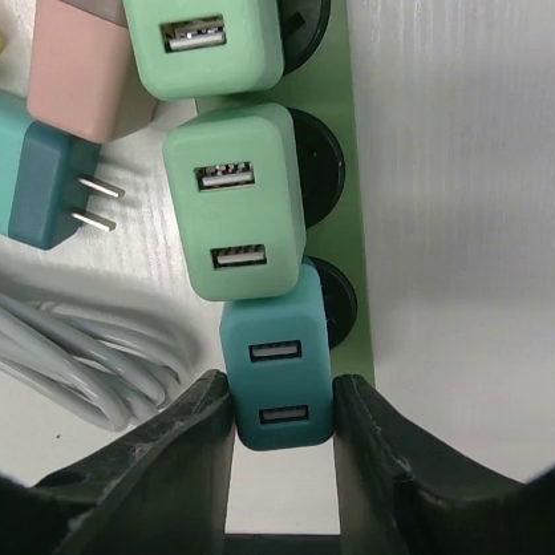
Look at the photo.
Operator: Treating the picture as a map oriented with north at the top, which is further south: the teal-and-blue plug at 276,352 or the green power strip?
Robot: the teal-and-blue plug
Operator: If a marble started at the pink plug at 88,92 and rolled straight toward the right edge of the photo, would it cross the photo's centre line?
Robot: yes
